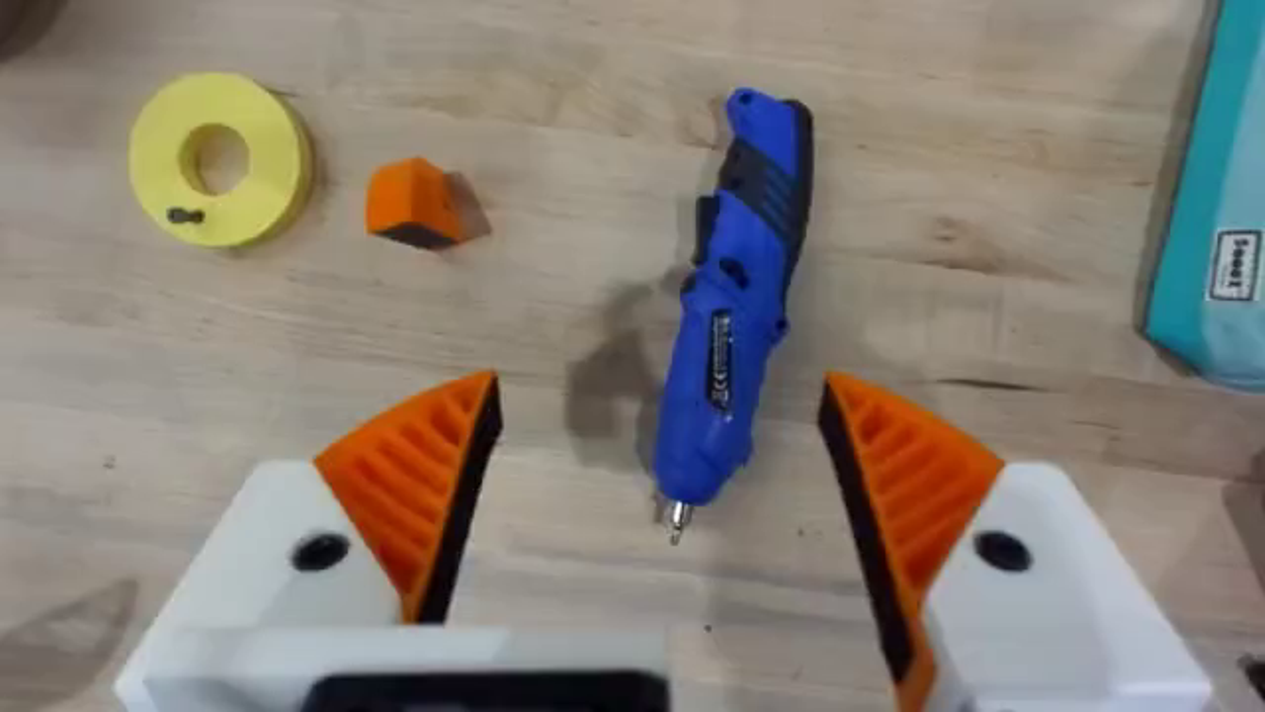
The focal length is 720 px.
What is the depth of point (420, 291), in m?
0.39
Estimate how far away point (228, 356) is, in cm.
39.1
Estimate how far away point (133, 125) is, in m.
0.39
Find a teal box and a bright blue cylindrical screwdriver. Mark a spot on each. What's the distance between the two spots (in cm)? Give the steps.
Teal box: at (1208, 198), depth ≈ 35.7 cm
Bright blue cylindrical screwdriver: at (732, 307), depth ≈ 34.6 cm
Offset in the image plane ≈ 24.3 cm
Depth offset = 35.7 − 34.6 = 1.1 cm
Distance = √(offset in the image plane² + depth offset²) = √(24.3² + 1.1²) = 24.3 cm
